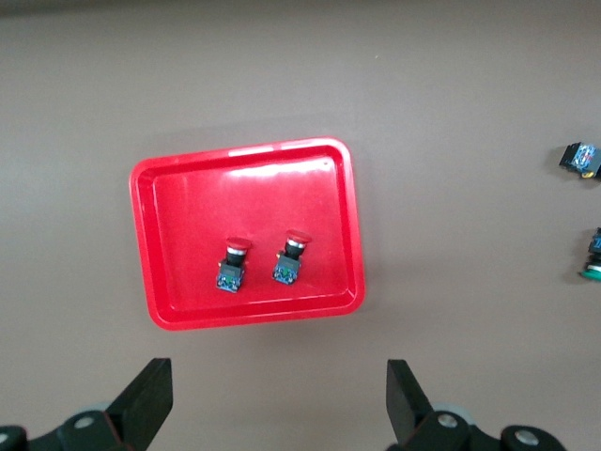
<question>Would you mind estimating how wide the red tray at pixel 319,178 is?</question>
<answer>About 33.6 centimeters</answer>
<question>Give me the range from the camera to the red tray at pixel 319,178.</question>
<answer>About 55.8 centimeters</answer>
